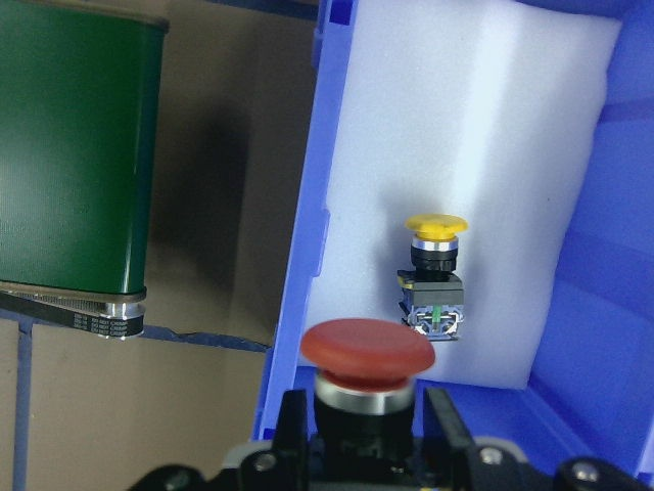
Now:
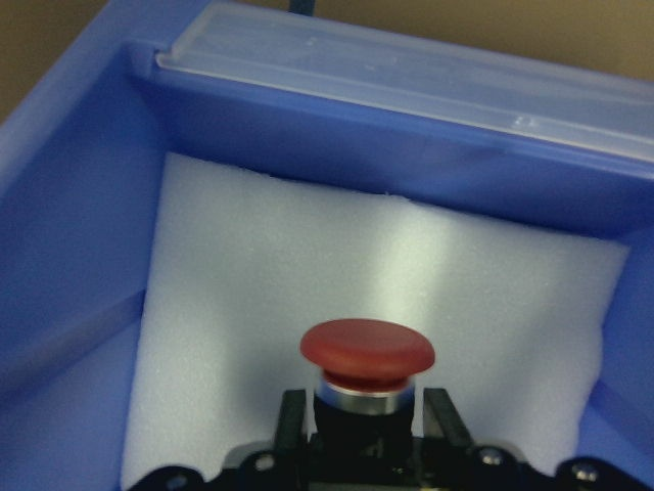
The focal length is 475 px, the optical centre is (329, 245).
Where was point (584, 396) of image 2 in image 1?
[595, 117]
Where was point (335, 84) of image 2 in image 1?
out of view
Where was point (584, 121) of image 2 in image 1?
out of view
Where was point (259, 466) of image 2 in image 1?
on the gripper
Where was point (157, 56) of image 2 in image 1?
out of view
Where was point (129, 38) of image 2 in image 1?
out of view
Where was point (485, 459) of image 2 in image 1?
on the gripper
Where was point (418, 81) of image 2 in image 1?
out of view
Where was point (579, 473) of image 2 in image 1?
on the gripper
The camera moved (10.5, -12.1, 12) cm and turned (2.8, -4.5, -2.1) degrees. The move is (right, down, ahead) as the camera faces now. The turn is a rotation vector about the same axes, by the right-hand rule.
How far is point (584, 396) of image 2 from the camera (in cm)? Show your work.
In image 1: (595, 117)
Lens distortion: small
Corrected for the turn = (595, 117) rotated by (-2.8, 4.5, 2.1) degrees = (647, 147)
Disparity in y = 147 - 396 = -249 px
Pixels from centre = 147 - 245 = -98 px
Depth = (focal length · move down - pixels from centre · move ahead) / disparity = (475 · (-12.1) - (-98) · 12) / (-249) = (-5747.5 - (-1176)) / (-249) = -4571.5 / (-249) = 18.4 cm
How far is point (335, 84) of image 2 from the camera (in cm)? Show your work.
In image 1: out of view, so can't triangulate
Depth ≈ 13.5 cm
